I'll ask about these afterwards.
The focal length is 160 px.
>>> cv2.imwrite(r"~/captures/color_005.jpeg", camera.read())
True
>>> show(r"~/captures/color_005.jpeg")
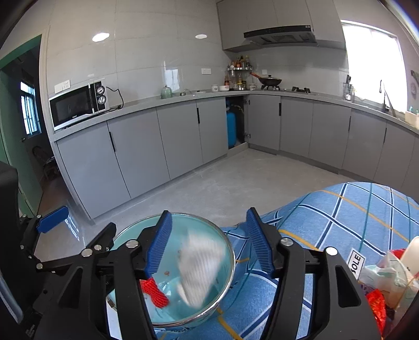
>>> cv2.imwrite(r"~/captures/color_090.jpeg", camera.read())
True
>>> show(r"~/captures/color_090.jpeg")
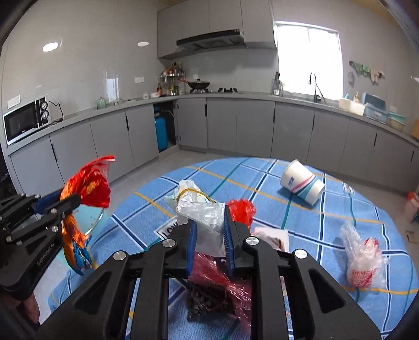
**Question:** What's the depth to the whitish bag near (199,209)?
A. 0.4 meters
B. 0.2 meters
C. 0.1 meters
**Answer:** C.

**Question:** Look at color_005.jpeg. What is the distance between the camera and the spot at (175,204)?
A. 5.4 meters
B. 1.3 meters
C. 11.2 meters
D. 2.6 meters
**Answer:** B.

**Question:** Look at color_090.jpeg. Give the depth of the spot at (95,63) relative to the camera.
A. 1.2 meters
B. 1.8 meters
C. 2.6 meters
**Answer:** A.

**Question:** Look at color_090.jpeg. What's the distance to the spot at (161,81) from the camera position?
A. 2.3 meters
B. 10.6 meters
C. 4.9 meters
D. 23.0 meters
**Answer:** A.

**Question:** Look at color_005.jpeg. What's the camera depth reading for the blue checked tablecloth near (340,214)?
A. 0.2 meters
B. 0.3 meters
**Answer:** A.

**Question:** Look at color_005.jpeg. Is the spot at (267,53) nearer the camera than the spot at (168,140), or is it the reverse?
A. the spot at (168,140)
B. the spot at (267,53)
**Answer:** A.

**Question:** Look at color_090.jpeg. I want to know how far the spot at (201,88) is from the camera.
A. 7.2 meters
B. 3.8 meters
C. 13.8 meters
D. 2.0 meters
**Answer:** D.

